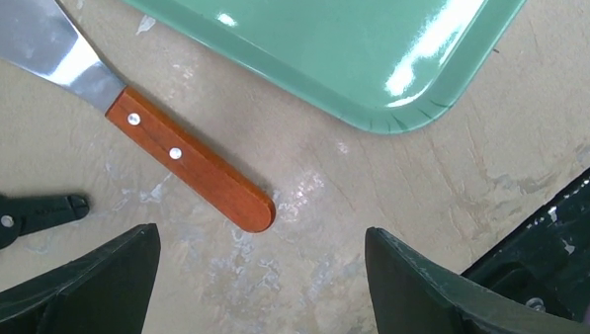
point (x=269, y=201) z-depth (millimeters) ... 256
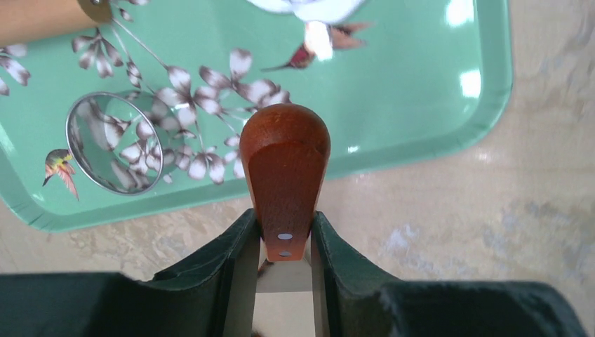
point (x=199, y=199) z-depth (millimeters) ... 259
